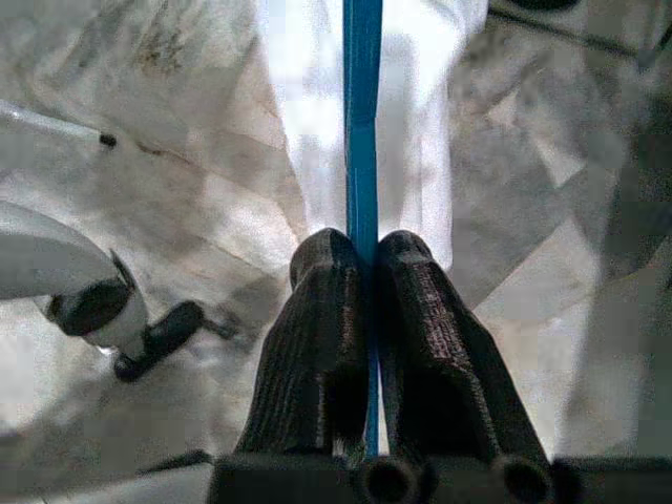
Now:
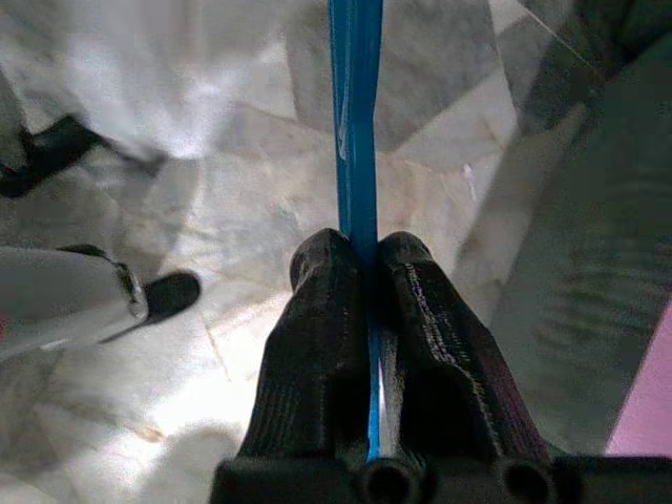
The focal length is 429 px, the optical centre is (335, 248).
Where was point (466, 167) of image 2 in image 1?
[555, 318]
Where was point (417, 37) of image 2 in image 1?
[481, 200]
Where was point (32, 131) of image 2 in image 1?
[151, 324]
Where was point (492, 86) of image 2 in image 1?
[565, 234]
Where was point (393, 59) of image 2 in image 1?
[461, 222]
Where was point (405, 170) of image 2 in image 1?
[490, 327]
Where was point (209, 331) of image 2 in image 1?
out of view
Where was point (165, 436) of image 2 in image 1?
out of view
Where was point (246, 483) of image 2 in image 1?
on the gripper
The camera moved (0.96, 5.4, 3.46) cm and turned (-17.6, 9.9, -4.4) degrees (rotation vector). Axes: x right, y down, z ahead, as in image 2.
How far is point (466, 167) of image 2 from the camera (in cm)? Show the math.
Same point in image 1: (555, 318)
Lens distortion: small
With the camera's turn undone = (555, 318) rotated by (17.6, -9.9, 4.4) degrees = (466, 198)
Parallax in y = 198 − 167 = 31 px
Pixels from centre = 198 − 248 = -50 px
Depth = (focal length × move down − pixels from centre × move ahead) / parallax = (429 × 5.4 − (-50) × 3.46) / 31 = (2316.6 − (-173)) / 31 = 2489.6 / 31 = 80.3 cm
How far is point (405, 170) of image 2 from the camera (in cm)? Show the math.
Same point in image 1: (490, 327)
Lens distortion: small
With the camera's turn undone = (490, 327) rotated by (17.6, -9.9, 4.4) degrees = (408, 202)
Parallax in y = 202 − 170 = 32 px
Pixels from centre = 202 − 248 = -46 px
Depth = (focal length × move down − pixels from centre × move ahead) / parallax = (429 × 5.4 − (-46) × 3.46) / 32 = (2316.6 − (-159.16)) / 32 = 2475.76 / 32 = 77.4 cm
